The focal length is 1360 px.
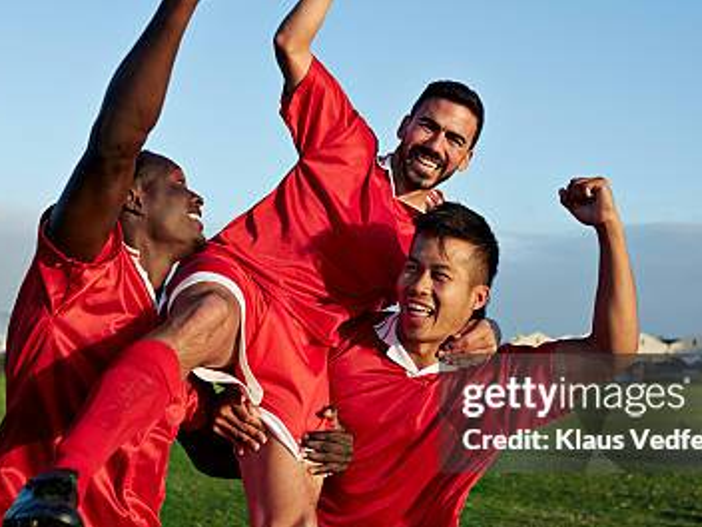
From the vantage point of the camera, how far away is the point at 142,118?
3.60 m

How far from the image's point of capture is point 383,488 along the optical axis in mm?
4741

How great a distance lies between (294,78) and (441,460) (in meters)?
1.49

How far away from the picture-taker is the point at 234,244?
4967mm

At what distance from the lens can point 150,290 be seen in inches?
173

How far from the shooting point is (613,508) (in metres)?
15.6

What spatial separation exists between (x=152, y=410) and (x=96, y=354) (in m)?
0.43

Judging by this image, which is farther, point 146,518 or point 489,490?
point 489,490

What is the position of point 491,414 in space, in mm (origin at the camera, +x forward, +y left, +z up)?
(4820, -497, -533)

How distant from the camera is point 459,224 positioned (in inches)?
188

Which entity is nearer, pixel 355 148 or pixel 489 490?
pixel 355 148

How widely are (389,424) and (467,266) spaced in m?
0.62

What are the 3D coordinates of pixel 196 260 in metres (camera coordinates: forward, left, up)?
(4.65, 0.53, 0.01)

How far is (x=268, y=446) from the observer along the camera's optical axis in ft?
15.1

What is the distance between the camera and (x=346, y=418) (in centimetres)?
482

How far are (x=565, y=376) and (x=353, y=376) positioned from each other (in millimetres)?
753

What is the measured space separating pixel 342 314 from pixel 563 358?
2.70 feet

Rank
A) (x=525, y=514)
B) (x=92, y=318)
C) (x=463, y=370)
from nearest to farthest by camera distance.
(x=92, y=318)
(x=463, y=370)
(x=525, y=514)

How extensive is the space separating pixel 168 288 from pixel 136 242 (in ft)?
0.61

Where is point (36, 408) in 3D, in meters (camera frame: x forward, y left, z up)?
(4.07, 0.94, -0.43)

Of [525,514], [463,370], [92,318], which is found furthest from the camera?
[525,514]

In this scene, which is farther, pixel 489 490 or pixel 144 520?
pixel 489 490

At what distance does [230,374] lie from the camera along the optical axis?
15.1 ft
